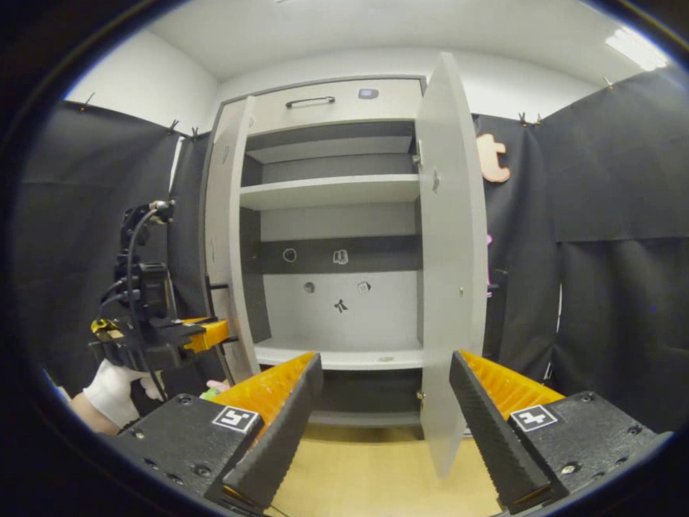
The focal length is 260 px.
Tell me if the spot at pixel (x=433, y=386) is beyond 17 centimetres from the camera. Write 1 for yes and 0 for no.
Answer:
1
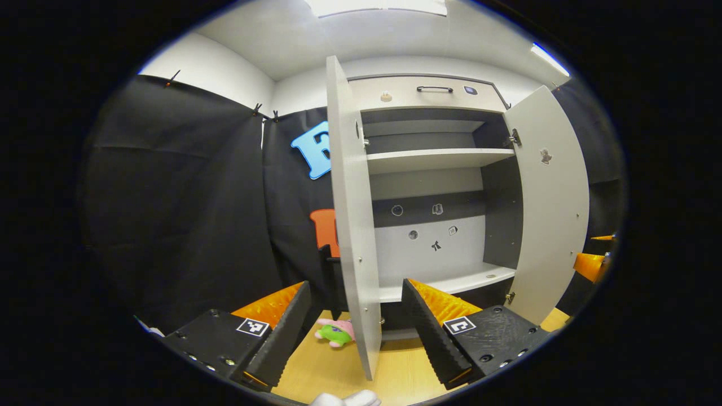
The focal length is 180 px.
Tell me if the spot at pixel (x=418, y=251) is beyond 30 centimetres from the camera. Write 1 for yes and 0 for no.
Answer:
1
